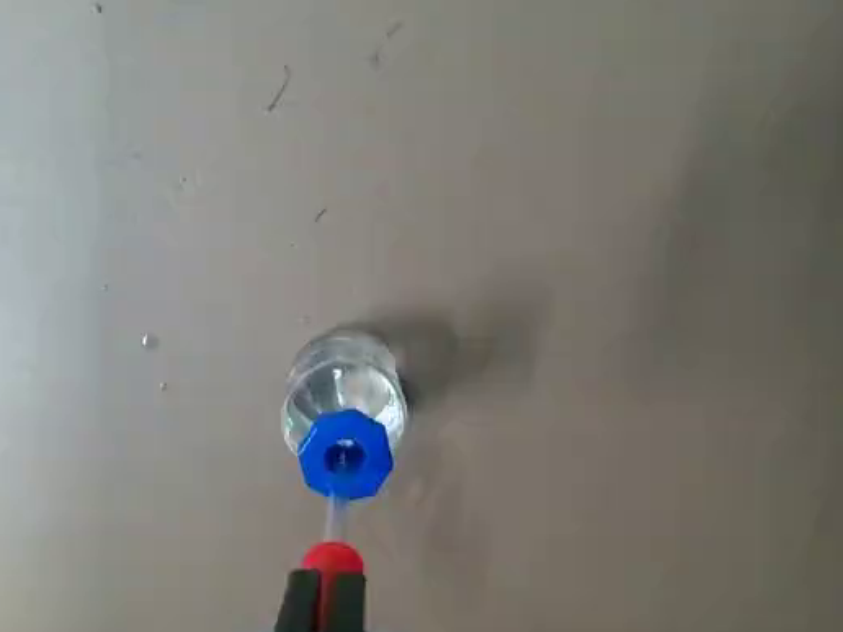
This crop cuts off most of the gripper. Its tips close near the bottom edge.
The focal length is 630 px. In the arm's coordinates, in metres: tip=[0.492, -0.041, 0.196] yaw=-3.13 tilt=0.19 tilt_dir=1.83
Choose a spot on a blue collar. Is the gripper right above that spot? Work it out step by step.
Blue collar: pixel (342, 454)
Where the gripper would land: (331, 457)
Offset right in the picture ≈ 0.004 m
Offset up in the picture ≈ -0.002 m
Picture right, in the arm's axes = (cos(yaw), sin(yaw)) = (cos(-3.13), sin(-3.13)) = (-1.000, -0.012)
Picture up, in the arm's axes = (-sin(yaw), cos(yaw)) = (0.012, -1.000)
Move = offset right × picture right + offset up × picture up = 0.004 × (-1.000, -0.012) + (-0.002) × (0.012, -1.000) = (-0.004, 0.002) m
Target = tip + move = (0.492, -0.041) + (-0.004, 0.002) = (0.488, -0.039) m
Length of the move = √((-0.004)² + 0.002²) = 0.004 m
Lined up (within 0.02 m)? 0.004 < 0.02, so yes
